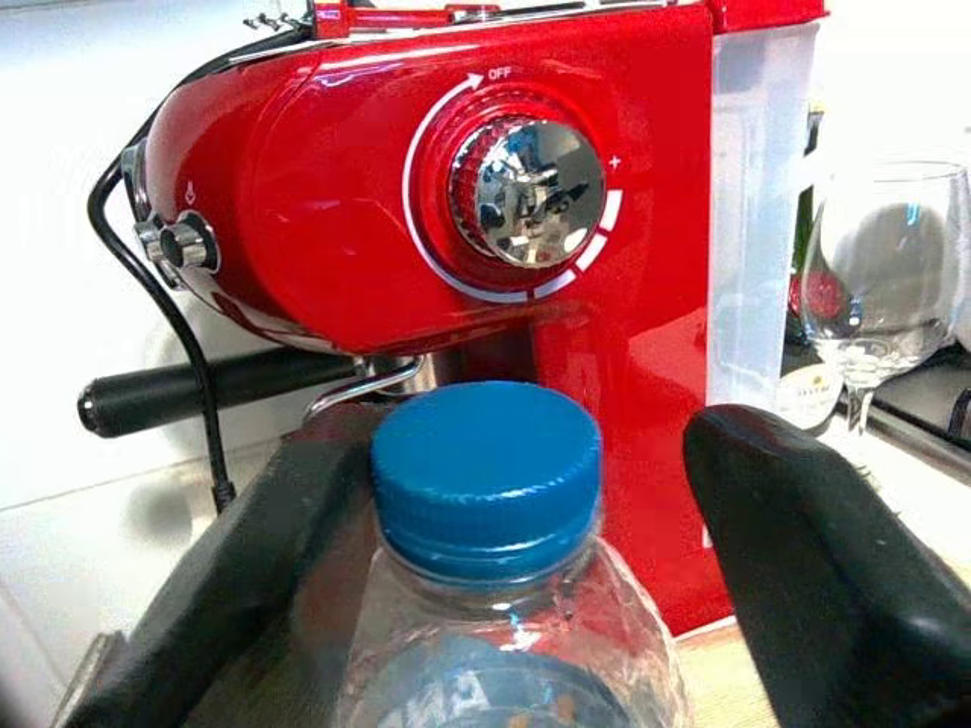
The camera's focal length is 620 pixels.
Operator: Measure the width of the blue cap located at <487, 466> from the image. Use m.
Robot: 0.031
Operator: dist the bottle located at <504, 618> to the red coffee machine located at <474, 190> in m?
Robot: 0.117
Operator: From where this photo was taken, how far away is the bottle located at <504, 618> in m?
Robot: 0.087
